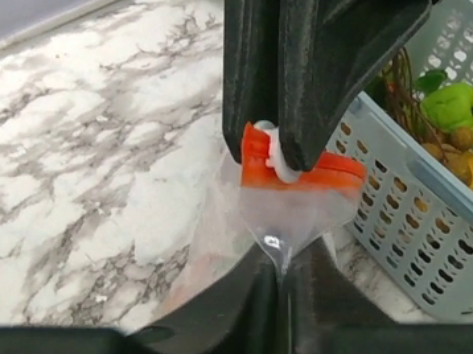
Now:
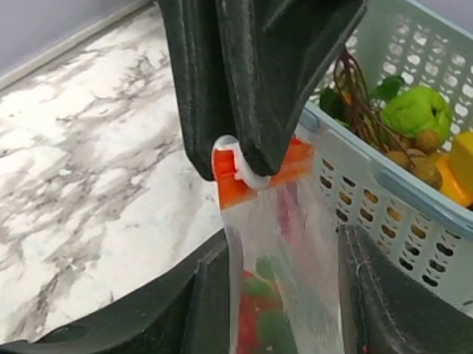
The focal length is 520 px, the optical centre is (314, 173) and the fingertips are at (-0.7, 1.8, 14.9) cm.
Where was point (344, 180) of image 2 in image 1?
[376, 164]
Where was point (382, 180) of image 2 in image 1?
[415, 169]
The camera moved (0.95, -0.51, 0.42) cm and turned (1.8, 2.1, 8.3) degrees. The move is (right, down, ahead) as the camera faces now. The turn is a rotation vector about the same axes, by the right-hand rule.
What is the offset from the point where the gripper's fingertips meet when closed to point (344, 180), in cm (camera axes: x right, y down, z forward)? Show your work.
Match in image 1: (376, 164)
Lens distortion: small, but there's too little parallax to triangulate reliably
Depth ~ 39.3 cm
Right of the camera = (x - centre x) * depth / focal length = (344 - 314) * 39.3 / 520 = 2.3 cm
Down from the camera = (y - centre y) * depth / focal length = (180 - 173) * 39.3 / 520 = 0.5 cm
From the fingertips = (right, down, depth) - fingertips = (2.3, 0.5, 39.3) - (-0.7, 1.8, 14.9) = (3.0, -1.3, 24.4) cm
Would closing now pinch that exact spot? no
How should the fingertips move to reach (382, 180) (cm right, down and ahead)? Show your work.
Match in image 1: (415, 169)
Lens distortion: small
Without the rotation = (415, 169) rotated by (-1.8, -2.1, -8.3) degrees = (395, 172)
Shift in x = 395 - 382 = 13 px
Pixels from centre = 395 - 314 = 81 px
Depth = (focal length * move right - pixels from centre * move ahead) / shift = (520 * 0.95 - 81 * 0.42) / 13 = (494 - 34.02) / 13 = 459.98 / 13 = 35.4 cm
Right of the camera = (x - centre x) * depth / focal length = (382 - 314) * 35.4 / 520 = 4.6 cm
Down from the camera = (y - centre y) * depth / focal length = (180 - 173) * 35.4 / 520 = 0.5 cm
From the fingertips = (right, down, depth) - fingertips = (4.6, 0.5, 35.4) - (-0.7, 1.8, 14.9) = (5.3, -1.3, 20.5) cm
Would closing now pinch that exact spot? no
